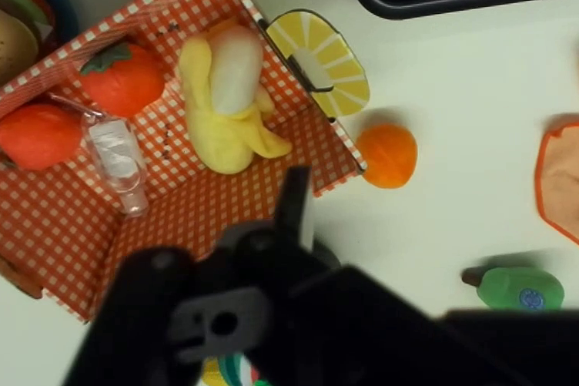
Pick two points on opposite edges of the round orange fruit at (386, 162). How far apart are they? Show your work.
Actual size ≈ 5.6 cm
Opposite edges: (386, 122), (386, 189)
Size in pixels = 189 - 122 = 67 px
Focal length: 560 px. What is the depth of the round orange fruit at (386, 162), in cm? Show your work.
Distance from the camera = focal length · actual size / size in pixels = 560 · 5.6 / 67 = 46.8 cm
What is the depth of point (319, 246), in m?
0.546
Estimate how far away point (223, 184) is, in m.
0.462
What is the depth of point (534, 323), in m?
0.095
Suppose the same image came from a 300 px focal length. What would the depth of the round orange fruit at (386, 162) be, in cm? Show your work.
Distance from the camera = focal length · actual size / size in pixels = 300 · 5.6 / 67 = 25.1 cm
